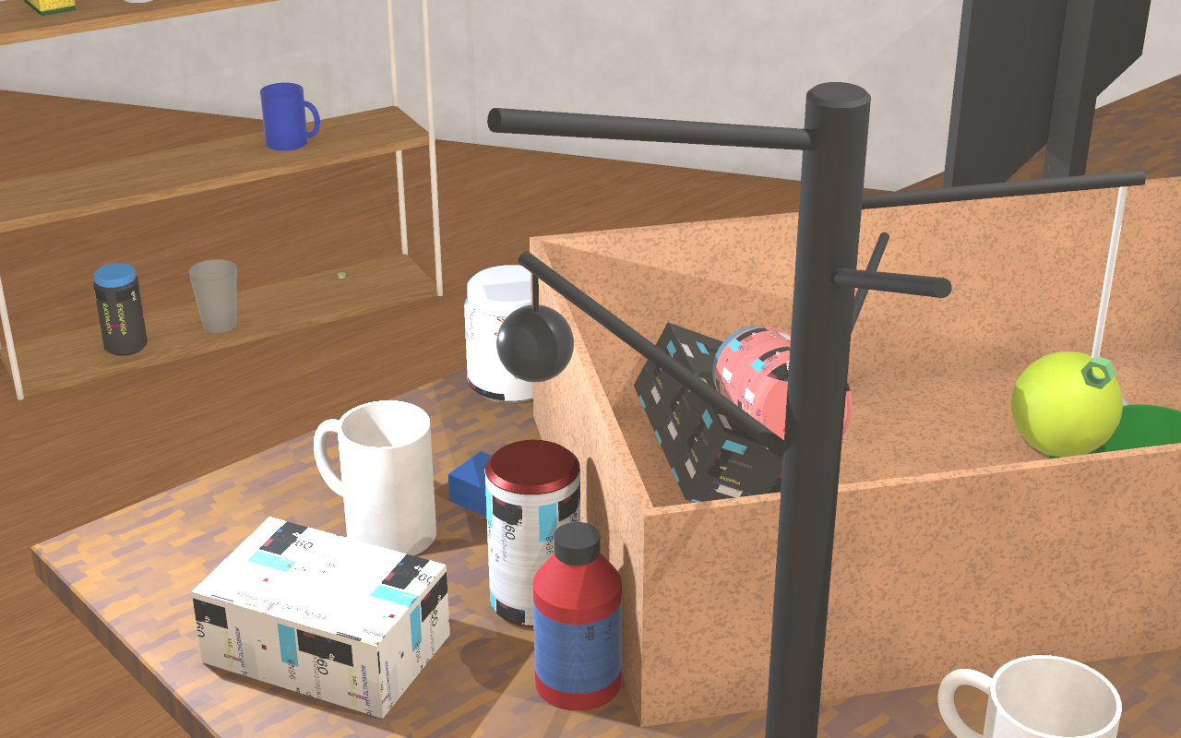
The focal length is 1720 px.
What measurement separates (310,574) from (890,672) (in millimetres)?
400

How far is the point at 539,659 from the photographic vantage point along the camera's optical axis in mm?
1148

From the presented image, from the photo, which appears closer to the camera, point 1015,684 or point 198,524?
point 1015,684

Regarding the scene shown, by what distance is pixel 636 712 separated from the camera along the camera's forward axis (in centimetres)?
114.9

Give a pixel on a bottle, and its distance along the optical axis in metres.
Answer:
(578, 622), 1.114 metres

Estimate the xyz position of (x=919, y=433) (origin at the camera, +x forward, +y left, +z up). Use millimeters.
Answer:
(1445, -277, -54)

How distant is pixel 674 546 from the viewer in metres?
1.069

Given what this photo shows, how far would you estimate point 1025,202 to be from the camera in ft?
4.800

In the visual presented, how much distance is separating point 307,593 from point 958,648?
44.1 cm

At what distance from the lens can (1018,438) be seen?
143.7 centimetres

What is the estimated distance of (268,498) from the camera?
136.9cm

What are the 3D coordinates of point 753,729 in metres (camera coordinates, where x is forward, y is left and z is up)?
(1.136, -0.108, -0.238)

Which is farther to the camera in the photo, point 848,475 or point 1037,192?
point 848,475

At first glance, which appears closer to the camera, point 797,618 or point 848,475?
point 797,618

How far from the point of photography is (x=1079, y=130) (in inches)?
64.67

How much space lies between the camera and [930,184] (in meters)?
1.891

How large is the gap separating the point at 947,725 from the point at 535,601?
0.908 ft

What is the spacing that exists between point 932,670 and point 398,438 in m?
0.436
